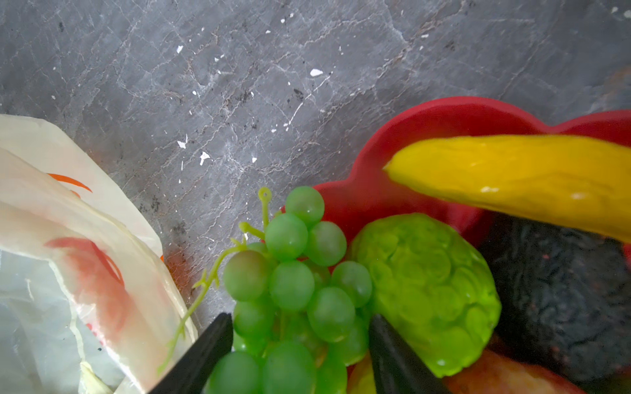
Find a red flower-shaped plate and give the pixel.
(444, 116)
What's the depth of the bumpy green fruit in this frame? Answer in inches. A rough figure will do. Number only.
4
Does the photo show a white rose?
no
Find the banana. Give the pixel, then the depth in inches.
(512, 177), 3 inches
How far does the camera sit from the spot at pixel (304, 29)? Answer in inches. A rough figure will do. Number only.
7
